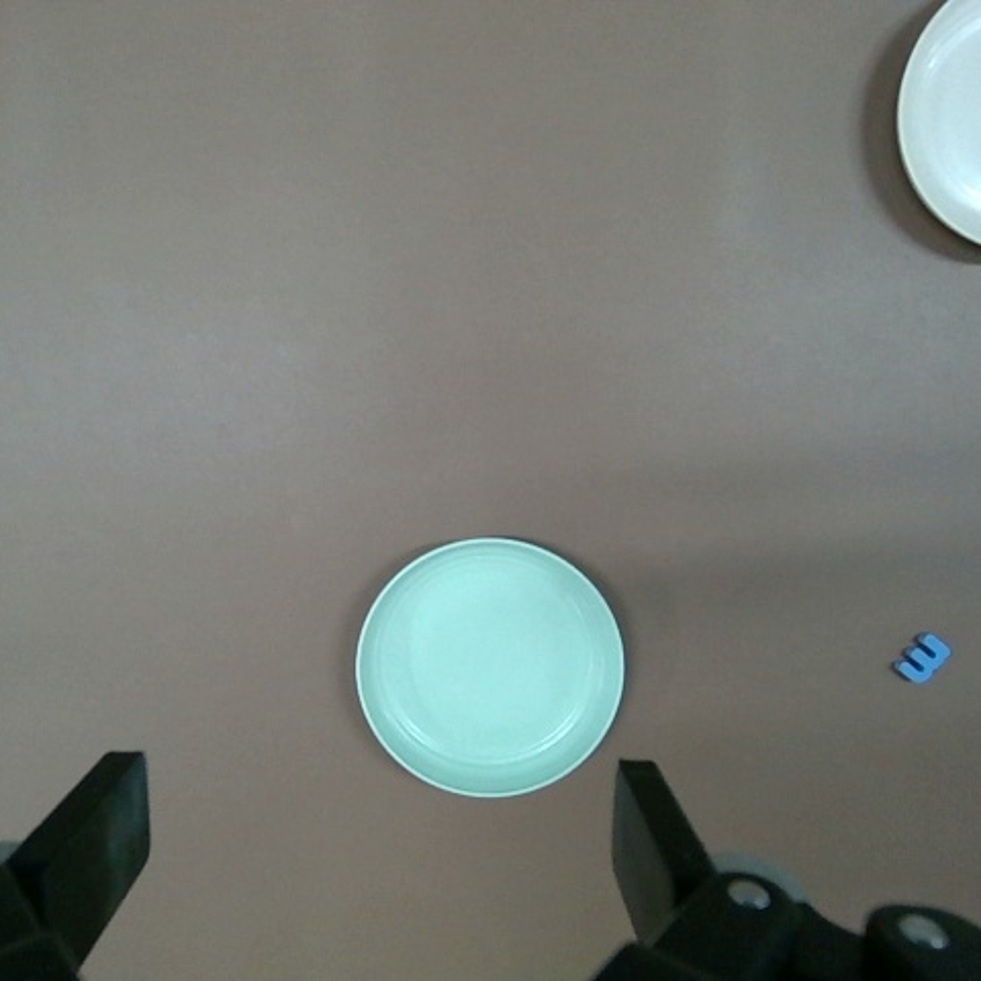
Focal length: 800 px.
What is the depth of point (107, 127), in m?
0.576
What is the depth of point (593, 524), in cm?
60.3
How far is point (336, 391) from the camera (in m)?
0.595
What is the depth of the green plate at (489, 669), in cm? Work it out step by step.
True size ≈ 19.9 cm
Edges: (356, 667), (622, 667)
Size in pixels = 622 − 356 = 266 px
Distance from the camera = focal length × true size / size in pixels = 800 × 19.9 / 266 = 59.8 cm
